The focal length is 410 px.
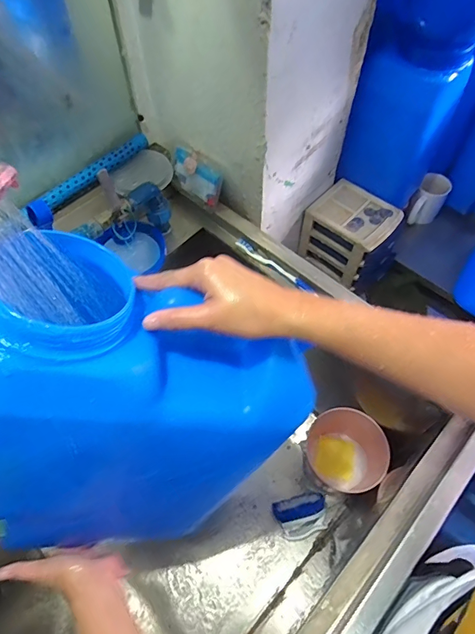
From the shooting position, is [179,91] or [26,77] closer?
[26,77]

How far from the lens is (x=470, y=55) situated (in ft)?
2.303

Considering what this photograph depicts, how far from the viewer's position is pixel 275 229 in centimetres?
79.3

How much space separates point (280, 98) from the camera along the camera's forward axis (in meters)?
0.569

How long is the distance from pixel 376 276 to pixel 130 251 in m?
0.556

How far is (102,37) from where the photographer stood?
586 millimetres

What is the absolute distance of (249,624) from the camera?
78.4 cm

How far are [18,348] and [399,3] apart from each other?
0.752 metres

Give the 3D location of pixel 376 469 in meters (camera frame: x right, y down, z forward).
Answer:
(0.282, 0.309, 0.825)

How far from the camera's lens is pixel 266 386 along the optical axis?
1.267ft

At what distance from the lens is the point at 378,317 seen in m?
0.336

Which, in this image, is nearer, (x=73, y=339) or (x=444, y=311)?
(x=73, y=339)

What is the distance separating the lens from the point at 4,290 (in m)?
0.287

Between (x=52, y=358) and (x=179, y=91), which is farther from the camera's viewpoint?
(x=179, y=91)

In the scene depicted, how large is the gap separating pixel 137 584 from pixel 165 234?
69.2 centimetres

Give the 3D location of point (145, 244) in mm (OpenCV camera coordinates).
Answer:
(-163, -129, 717)

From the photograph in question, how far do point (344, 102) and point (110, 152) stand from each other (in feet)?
1.386

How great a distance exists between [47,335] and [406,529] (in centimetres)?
46.1

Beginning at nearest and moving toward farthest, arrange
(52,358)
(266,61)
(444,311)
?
(52,358) < (266,61) < (444,311)

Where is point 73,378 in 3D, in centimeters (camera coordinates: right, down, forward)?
(-12.1, 4.5, 29.9)

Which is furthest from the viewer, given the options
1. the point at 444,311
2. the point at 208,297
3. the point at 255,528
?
the point at 444,311

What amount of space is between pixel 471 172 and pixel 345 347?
2.943 ft

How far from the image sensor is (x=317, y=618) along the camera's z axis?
45.5 cm
